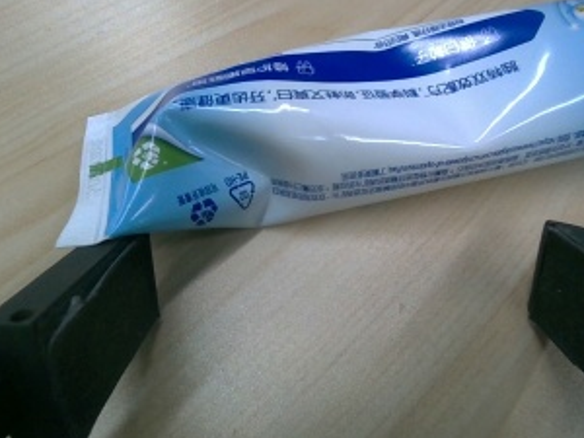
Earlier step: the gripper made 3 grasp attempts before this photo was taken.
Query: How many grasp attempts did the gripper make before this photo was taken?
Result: 3 attempts
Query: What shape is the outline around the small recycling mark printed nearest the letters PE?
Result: Triangle
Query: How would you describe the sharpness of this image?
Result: Slightly soft and grainy
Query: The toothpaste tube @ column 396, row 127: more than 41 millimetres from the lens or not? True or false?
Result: true
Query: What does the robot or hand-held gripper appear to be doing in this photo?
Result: Approaching a tube to grasp it
